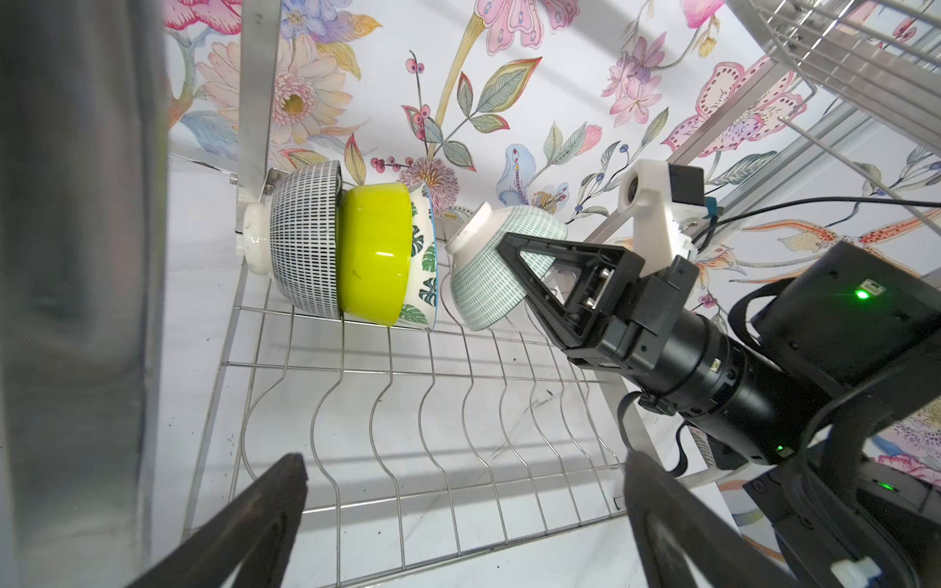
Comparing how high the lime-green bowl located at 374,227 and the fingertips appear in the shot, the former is higher.
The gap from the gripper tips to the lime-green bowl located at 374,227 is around 173 millimetres.
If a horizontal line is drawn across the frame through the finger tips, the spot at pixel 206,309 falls above it.
